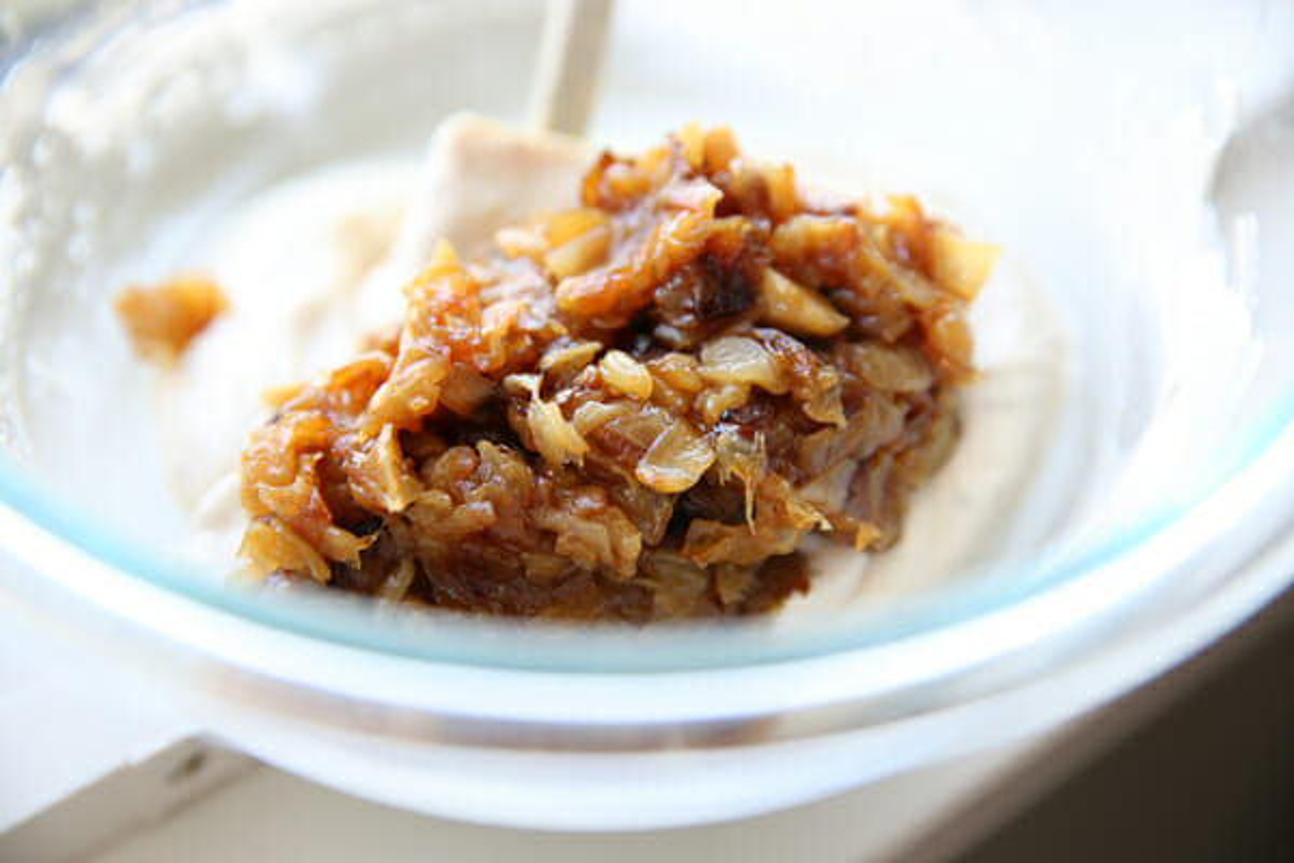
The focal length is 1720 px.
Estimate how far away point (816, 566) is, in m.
0.243
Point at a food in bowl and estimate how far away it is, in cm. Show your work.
Location: (630, 400)
Edge pixels: (249, 523), (986, 277)
Span in the image = sqrt((986 - 249)^2 + (523 - 277)^2) = 777 px
Real span ≈ 10.5 cm
Distance from the camera = focal length * real span / span in the image = 1720 * 10.5 / 777 = 23.2 cm
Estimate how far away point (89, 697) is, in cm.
23.7
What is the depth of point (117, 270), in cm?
29.9
